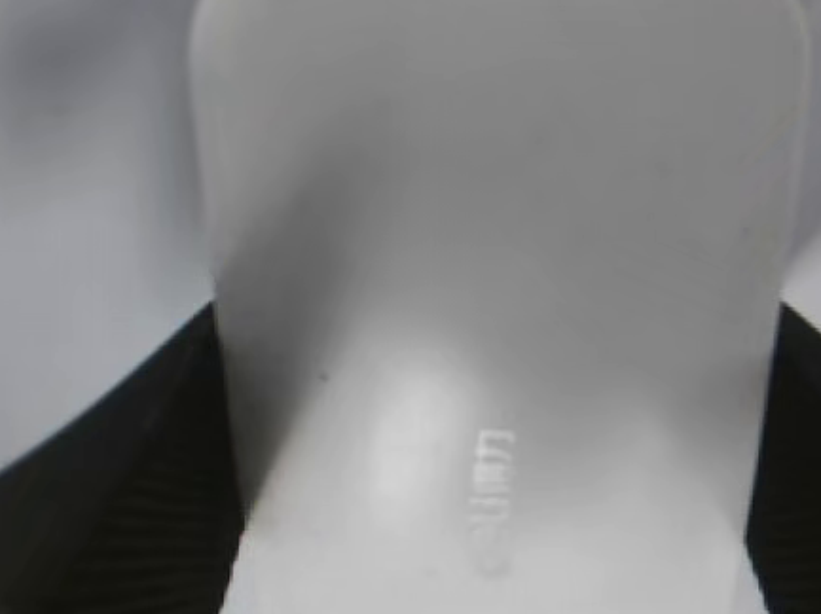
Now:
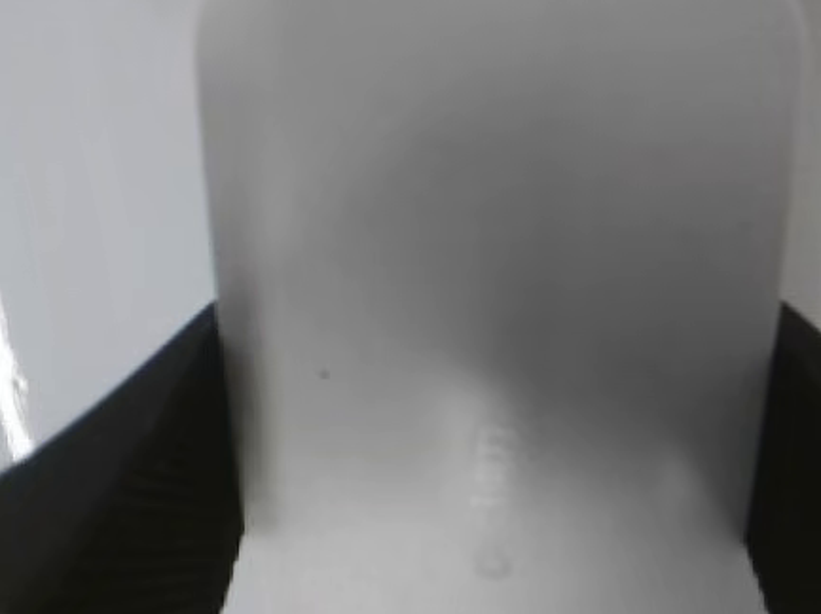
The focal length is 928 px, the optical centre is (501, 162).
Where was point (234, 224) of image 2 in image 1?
moved
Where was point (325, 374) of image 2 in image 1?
moved
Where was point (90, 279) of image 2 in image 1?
out of view
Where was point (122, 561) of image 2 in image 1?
on the gripper
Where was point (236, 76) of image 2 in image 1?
moved
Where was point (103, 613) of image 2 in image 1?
on the gripper
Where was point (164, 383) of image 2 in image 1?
on the gripper
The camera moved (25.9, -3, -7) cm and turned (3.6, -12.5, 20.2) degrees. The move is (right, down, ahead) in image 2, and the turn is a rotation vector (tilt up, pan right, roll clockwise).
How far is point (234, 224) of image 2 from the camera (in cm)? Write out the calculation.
In image 1: it moved, so can't triangulate
Estimated depth ≈ 10.9 cm
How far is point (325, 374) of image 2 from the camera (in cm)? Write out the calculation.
In image 1: it moved, so can't triangulate
Estimated depth ≈ 11.4 cm
